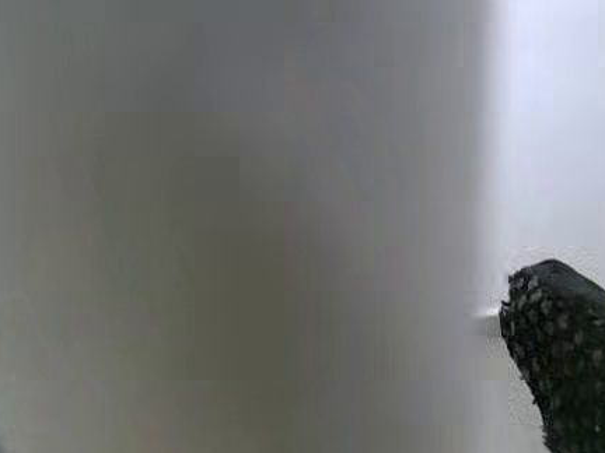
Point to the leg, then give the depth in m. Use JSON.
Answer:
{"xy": [216, 270], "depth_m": 0.048}

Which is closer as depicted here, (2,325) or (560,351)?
(2,325)

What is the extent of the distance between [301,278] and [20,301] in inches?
0.99

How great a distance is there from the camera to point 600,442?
0.070 m

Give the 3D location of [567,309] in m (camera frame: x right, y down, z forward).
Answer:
(0.038, 0.012, 0.081)

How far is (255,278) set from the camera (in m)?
0.049

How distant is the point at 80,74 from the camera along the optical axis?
0.148ft

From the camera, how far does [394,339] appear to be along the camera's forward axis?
0.055 metres

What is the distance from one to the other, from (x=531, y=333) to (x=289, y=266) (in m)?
0.052

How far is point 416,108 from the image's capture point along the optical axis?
0.056 metres

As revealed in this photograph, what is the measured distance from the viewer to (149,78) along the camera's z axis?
0.148 ft

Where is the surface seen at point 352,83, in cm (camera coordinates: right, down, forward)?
(0.4, -1.2, 5.0)

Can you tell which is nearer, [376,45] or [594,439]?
[376,45]

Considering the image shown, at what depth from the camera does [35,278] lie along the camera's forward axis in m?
0.048

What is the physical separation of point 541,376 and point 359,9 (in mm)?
61

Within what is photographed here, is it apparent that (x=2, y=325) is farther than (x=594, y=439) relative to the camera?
No

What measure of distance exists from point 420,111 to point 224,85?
0.81 inches

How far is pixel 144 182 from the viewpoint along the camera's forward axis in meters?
0.046
